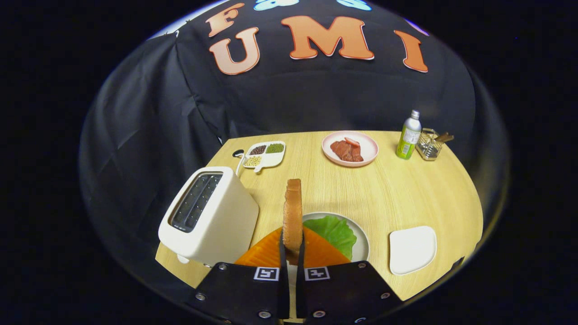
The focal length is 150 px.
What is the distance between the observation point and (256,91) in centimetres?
69.3

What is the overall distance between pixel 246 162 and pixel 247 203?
0.270 m

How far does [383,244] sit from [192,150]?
105.9 cm

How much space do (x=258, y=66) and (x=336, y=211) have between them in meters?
0.796

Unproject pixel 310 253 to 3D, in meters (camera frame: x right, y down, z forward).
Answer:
(0.013, 0.070, 0.089)

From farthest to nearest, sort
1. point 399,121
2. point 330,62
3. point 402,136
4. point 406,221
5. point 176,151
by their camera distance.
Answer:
1. point 176,151
2. point 399,121
3. point 330,62
4. point 402,136
5. point 406,221

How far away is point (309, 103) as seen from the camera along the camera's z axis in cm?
67.1

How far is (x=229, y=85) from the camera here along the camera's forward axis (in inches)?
27.15

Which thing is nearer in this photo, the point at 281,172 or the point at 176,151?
the point at 281,172

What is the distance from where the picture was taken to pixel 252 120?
0.864 metres

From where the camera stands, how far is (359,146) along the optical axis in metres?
0.518

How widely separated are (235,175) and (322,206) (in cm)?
22.7

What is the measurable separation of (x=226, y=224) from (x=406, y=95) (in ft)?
2.857

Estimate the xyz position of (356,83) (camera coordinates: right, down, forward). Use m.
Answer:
(0.287, -0.444, 0.523)

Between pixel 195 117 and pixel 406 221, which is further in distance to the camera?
pixel 195 117

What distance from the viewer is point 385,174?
0.400 m

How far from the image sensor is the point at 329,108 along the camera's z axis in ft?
2.179

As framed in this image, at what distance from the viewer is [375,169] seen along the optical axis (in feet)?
1.399

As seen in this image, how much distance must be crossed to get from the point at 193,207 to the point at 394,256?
1.377 feet

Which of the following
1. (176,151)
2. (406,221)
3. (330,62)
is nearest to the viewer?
(406,221)

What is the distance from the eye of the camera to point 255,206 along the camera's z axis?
336 mm

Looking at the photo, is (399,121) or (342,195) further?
(399,121)

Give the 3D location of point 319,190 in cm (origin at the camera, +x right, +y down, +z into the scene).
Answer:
(7.4, 6.9, 40.3)
